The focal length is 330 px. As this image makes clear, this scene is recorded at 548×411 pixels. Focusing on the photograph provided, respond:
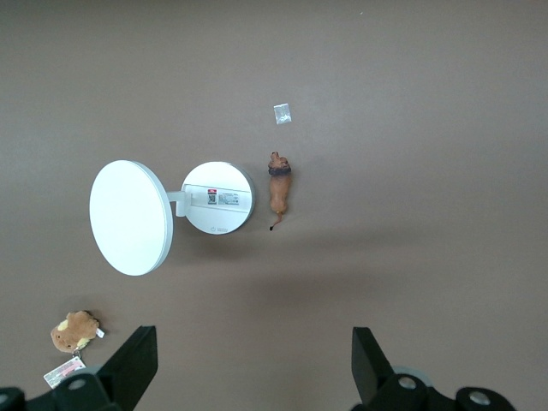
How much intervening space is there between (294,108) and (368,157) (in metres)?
0.144

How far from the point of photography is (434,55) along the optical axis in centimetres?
50.5

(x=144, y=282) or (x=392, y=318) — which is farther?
(x=144, y=282)

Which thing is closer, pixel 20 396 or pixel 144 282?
pixel 20 396

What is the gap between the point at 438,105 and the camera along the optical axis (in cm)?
51.4

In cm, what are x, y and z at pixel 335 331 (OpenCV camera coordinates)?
(10.2, 21.3, 57.5)

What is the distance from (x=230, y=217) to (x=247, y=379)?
1.005 feet

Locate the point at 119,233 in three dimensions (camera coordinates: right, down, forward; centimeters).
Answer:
(-16.3, 2.5, 34.2)

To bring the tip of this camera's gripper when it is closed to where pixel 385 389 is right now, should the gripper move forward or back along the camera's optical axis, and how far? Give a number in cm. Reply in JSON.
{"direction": "back", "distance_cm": 6.2}

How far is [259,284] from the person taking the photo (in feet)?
1.897

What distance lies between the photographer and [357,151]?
535 mm

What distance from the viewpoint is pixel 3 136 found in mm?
590

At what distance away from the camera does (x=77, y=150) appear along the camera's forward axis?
580 mm

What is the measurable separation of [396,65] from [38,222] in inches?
26.72

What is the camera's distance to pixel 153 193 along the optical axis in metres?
0.313

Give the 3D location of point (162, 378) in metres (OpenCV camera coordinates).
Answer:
(-0.215, 0.319, 0.619)

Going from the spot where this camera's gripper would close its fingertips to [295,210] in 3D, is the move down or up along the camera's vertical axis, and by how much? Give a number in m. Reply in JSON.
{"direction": "up", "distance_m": 0.061}

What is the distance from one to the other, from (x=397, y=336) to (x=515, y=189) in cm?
30.5

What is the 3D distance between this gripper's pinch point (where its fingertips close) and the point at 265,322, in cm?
44.3

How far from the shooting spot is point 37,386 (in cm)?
64.7

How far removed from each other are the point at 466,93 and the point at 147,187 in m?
0.484

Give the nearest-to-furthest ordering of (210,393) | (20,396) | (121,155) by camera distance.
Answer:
(20,396) → (121,155) → (210,393)

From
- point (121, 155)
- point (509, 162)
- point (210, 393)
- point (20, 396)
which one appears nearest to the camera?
point (20, 396)

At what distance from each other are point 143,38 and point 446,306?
67.3 cm

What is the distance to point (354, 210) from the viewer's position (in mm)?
547

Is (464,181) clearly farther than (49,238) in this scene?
No

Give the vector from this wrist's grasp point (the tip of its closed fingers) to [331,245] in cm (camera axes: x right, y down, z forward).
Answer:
(10.3, -0.2, 39.3)
